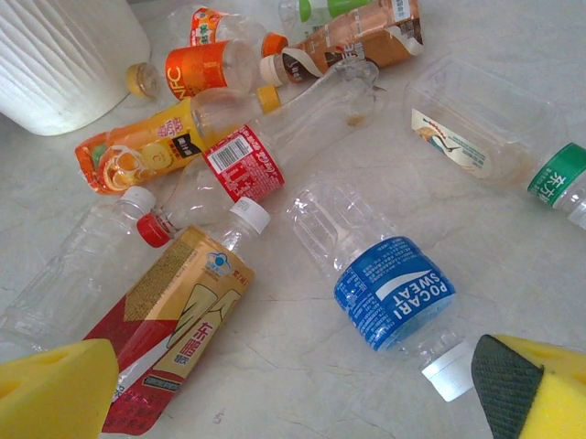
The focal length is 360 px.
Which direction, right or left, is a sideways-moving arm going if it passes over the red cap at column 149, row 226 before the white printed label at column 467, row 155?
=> Right.
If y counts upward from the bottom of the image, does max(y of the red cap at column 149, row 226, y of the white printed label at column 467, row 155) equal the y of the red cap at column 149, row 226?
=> No.
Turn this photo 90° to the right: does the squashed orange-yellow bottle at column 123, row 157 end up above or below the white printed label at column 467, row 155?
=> Above.
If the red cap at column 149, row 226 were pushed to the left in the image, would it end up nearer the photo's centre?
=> No.
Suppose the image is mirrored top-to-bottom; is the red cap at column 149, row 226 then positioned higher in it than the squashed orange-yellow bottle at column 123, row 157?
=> Yes.
